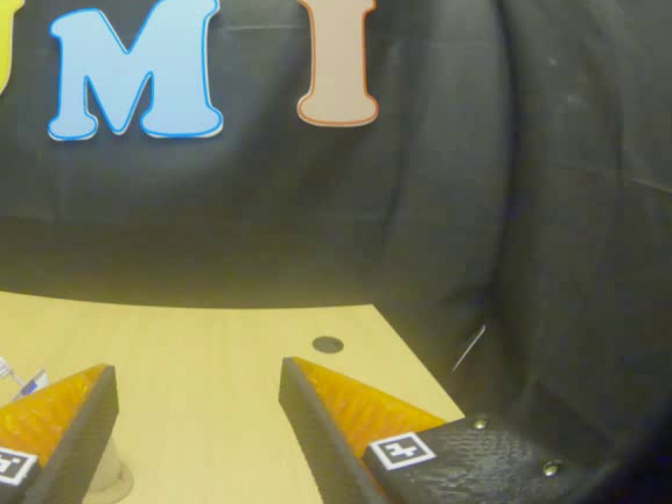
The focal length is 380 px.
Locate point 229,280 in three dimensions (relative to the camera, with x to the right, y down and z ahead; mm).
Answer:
(-196, 62, 678)

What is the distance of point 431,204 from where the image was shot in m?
0.678

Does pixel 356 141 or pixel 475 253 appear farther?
pixel 475 253

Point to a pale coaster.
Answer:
(116, 491)

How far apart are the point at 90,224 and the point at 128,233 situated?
83 mm

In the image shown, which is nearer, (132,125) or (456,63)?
(132,125)

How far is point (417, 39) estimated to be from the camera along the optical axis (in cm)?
59.3

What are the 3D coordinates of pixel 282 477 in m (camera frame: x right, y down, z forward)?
(-0.025, 0.272, 0.334)

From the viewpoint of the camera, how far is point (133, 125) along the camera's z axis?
1.777 ft

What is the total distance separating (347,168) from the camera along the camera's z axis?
641 mm

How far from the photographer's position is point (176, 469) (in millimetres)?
311

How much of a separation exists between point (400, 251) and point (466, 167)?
0.214 m

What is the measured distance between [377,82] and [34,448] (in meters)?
0.680

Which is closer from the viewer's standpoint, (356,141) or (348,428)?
(348,428)

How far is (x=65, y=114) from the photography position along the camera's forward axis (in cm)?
51.2

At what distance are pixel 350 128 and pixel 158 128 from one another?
332mm

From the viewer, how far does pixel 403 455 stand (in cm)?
8.5

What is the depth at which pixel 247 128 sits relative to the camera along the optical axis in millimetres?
575
